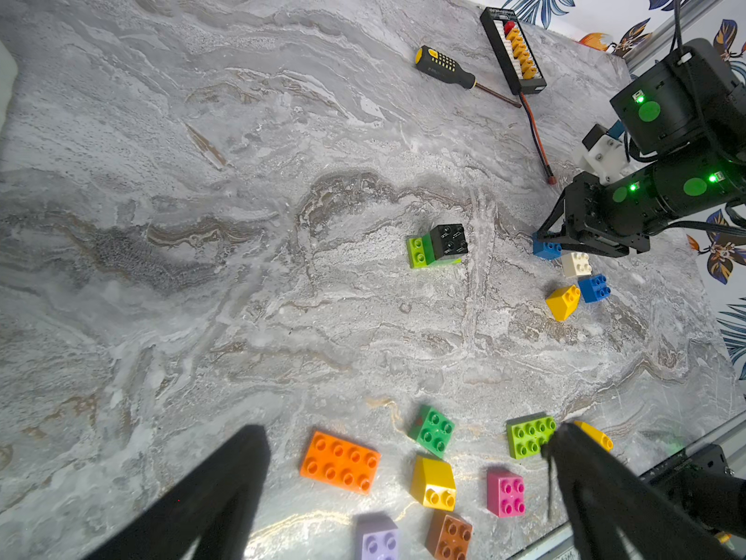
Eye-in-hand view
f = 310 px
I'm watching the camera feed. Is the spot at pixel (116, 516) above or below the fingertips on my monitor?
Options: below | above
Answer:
below
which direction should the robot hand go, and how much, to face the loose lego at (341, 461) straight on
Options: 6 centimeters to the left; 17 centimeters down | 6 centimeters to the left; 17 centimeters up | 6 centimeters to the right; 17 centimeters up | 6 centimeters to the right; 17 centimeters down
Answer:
6 centimeters to the left; 17 centimeters down
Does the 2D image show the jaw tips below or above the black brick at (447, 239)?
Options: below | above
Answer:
below
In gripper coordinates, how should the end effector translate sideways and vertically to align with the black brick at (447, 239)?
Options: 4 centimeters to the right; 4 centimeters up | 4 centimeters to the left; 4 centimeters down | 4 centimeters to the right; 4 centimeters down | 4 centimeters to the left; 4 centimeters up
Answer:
4 centimeters to the right; 4 centimeters down
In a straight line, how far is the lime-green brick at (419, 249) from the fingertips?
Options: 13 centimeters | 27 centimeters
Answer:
27 centimeters
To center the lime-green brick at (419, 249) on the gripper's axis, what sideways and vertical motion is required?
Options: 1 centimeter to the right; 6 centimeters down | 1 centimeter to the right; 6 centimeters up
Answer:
1 centimeter to the right; 6 centimeters down
